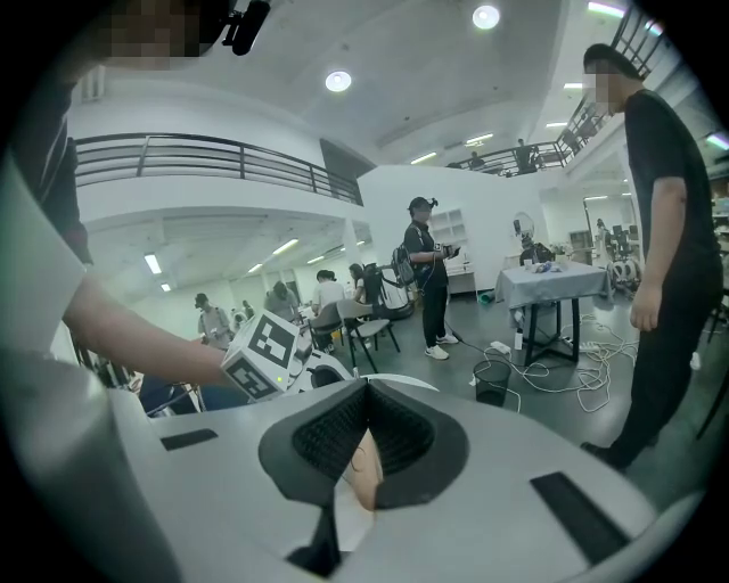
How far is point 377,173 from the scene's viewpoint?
12.984ft

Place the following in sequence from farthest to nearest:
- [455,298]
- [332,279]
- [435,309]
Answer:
1. [455,298]
2. [332,279]
3. [435,309]

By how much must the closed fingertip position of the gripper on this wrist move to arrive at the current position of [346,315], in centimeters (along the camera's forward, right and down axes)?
(199.9, -24.8, 24.2)

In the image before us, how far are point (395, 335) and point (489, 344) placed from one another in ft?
4.73

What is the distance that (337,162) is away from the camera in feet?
15.23

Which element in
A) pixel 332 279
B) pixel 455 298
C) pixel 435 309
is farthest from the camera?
pixel 455 298

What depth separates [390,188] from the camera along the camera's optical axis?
3.90 metres

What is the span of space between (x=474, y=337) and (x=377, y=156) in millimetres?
6861

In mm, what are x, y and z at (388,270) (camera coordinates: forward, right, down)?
(3252, 412, -417)

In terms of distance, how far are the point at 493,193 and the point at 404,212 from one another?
81.79 inches

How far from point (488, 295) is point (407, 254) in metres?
2.59

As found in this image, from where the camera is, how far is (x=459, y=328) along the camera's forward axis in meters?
2.38

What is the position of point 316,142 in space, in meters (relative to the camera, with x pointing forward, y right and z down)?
(3.543, -1.334, -3.885)

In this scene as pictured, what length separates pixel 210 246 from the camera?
2948mm

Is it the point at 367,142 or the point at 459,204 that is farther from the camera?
the point at 367,142

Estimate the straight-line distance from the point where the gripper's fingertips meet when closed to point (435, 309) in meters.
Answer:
1.82

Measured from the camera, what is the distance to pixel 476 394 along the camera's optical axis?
1.11 meters

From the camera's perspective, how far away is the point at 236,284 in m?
5.12

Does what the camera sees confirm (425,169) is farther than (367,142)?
No

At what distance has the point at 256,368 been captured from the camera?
0.17 meters

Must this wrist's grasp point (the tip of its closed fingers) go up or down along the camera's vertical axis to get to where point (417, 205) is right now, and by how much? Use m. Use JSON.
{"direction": "up", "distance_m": 0.925}

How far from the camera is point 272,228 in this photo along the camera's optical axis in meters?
3.45

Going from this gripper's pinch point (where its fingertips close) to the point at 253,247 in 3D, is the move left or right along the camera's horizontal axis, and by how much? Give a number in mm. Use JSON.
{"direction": "left", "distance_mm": 2976}

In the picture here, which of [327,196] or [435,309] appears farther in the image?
[327,196]

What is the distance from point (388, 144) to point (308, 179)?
4.43 m

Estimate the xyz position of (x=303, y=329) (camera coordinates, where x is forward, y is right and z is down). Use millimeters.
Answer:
(2874, -1118, 656)

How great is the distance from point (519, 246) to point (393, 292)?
2.97m
